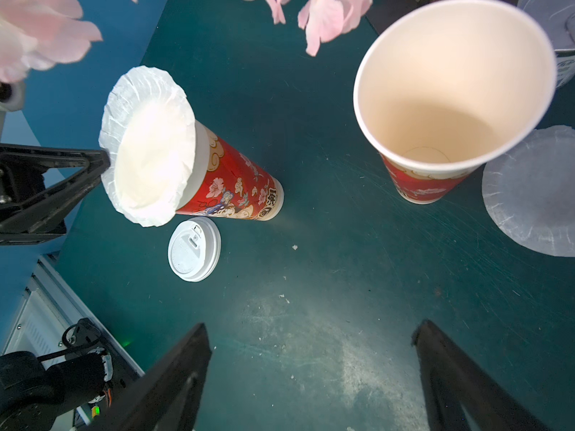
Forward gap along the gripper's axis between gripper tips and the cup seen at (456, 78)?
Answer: ~10.8 cm
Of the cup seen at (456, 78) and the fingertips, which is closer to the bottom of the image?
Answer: the fingertips
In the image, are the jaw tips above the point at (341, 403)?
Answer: yes
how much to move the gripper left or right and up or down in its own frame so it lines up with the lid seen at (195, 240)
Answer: left 16.4 cm, then down 11.0 cm
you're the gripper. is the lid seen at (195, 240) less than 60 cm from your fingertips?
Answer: yes
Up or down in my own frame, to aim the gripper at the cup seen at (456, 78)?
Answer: up
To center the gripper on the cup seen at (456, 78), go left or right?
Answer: right
